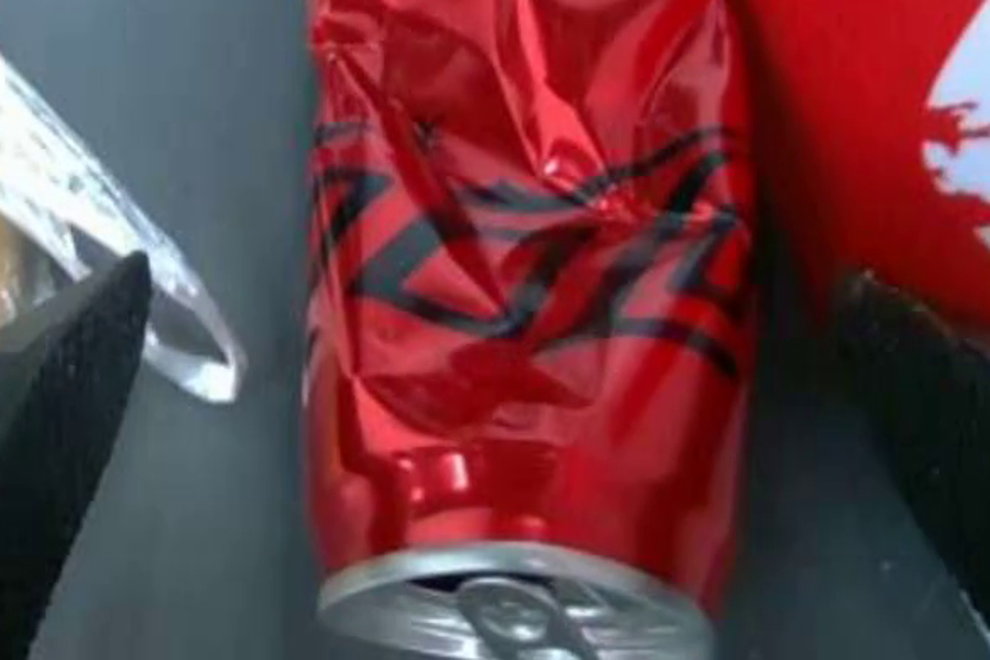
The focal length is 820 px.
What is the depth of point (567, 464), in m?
0.099
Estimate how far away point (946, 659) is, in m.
0.130
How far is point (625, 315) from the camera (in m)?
0.109
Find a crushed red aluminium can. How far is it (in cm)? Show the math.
Pixel: (532, 187)
Endpoints: (312, 170), (752, 174)
Span in the image = sqrt((752 - 312)^2 + (174 - 170)^2) = 440 px
Physical span: about 6.7 cm
Depth = focal length * physical span / span in the image = 820 * 6.7 / 440 = 12.5 cm
